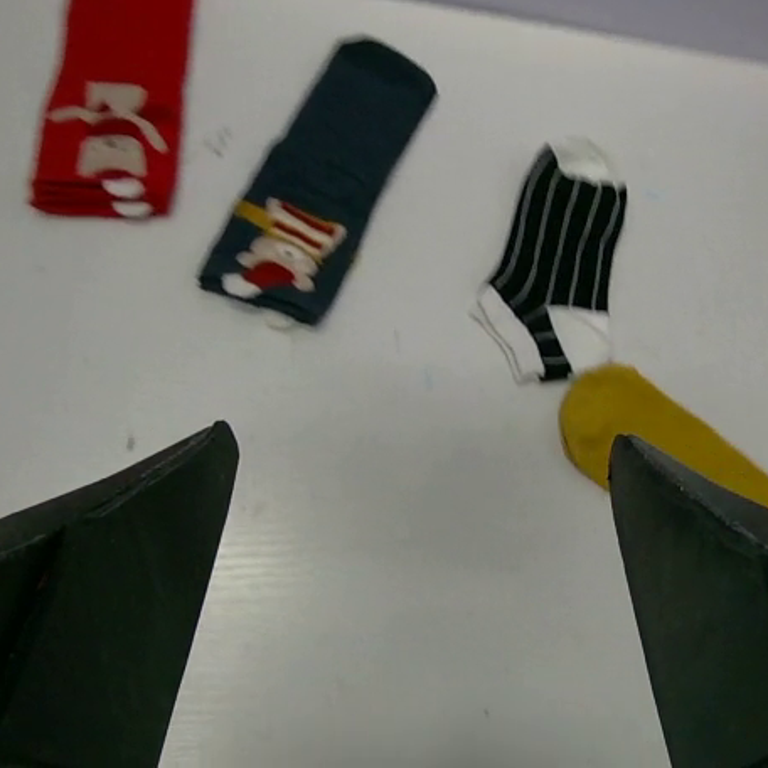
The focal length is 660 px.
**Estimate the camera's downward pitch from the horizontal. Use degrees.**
67

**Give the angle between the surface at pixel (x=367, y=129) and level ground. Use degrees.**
5

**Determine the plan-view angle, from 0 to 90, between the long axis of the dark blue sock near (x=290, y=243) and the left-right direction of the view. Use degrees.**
69

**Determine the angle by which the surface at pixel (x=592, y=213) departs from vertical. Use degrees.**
85

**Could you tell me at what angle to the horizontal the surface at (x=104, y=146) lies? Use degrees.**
2

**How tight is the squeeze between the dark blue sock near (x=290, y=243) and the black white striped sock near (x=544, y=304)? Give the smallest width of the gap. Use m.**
0.084

